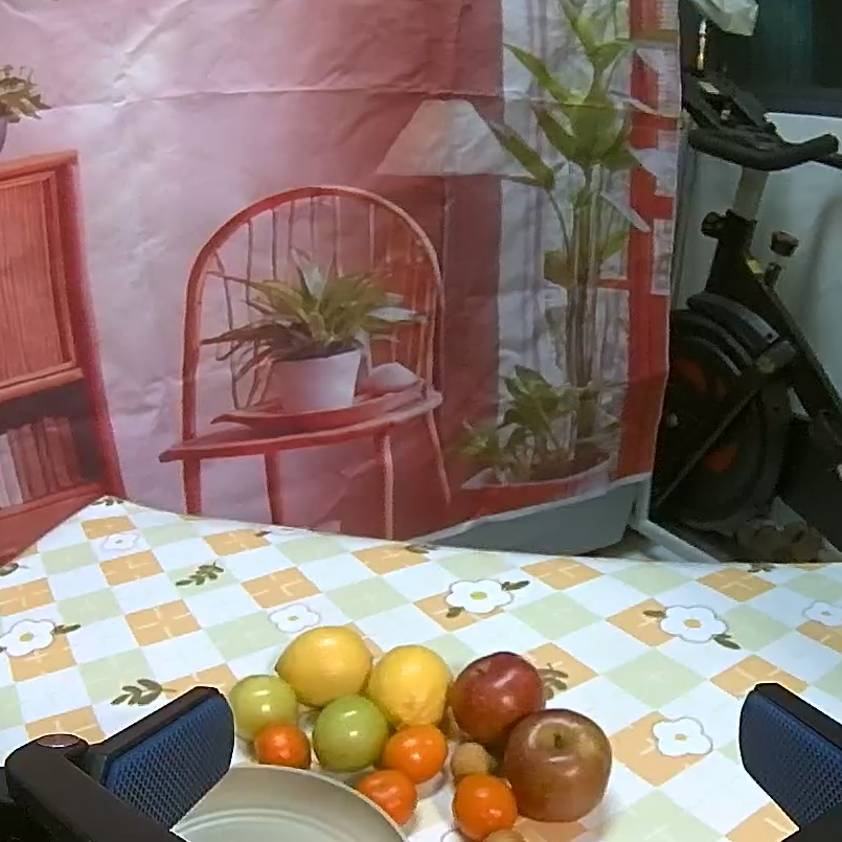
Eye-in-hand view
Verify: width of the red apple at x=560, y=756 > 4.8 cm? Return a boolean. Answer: True
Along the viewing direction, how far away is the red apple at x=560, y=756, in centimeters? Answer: 41.2 cm.
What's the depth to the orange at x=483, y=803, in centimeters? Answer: 40.9 cm.
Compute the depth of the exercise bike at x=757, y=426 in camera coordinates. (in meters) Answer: 1.453 m.
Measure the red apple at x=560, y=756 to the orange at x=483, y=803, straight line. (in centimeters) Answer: 5.0 cm.
